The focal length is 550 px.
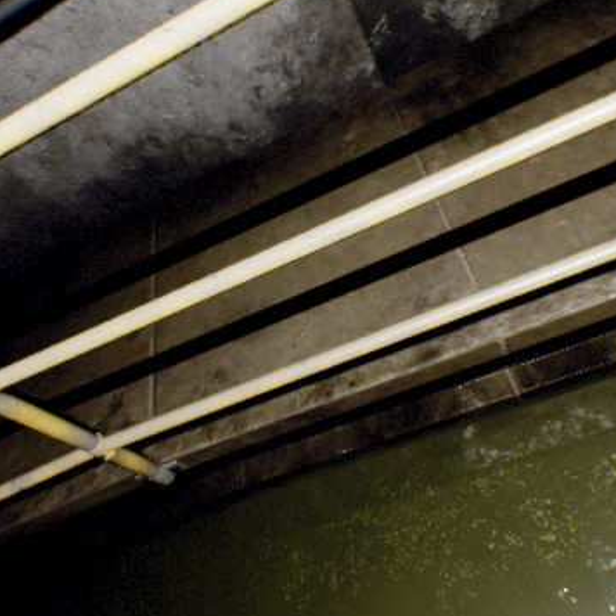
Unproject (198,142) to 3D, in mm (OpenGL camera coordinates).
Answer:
(-517, 779, -2554)

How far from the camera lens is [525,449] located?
2.30 meters

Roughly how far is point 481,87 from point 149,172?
155cm

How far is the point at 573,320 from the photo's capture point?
1641mm

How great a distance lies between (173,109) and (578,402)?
211cm

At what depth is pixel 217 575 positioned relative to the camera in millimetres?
2728

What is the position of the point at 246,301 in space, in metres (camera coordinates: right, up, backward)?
(-0.24, 0.03, -2.16)

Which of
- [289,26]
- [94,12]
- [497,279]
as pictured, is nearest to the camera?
[497,279]

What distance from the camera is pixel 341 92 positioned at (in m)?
2.47

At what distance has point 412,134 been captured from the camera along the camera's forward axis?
2.24 metres

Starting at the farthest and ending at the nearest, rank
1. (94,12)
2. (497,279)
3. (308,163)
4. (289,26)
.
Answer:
(308,163)
(289,26)
(94,12)
(497,279)

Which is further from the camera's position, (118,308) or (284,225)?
(118,308)

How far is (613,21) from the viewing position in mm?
2083

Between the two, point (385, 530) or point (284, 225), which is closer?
point (284, 225)

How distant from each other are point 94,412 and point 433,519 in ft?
4.90

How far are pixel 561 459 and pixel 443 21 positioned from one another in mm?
1893

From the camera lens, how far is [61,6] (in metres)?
1.98

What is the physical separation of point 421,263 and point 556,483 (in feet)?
3.74

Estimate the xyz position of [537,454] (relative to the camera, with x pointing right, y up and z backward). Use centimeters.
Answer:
(93, -59, -230)

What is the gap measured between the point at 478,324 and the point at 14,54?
1990mm

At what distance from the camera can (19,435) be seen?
2.33 metres

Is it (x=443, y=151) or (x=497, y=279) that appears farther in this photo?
(x=443, y=151)

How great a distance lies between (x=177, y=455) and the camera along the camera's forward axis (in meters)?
1.94
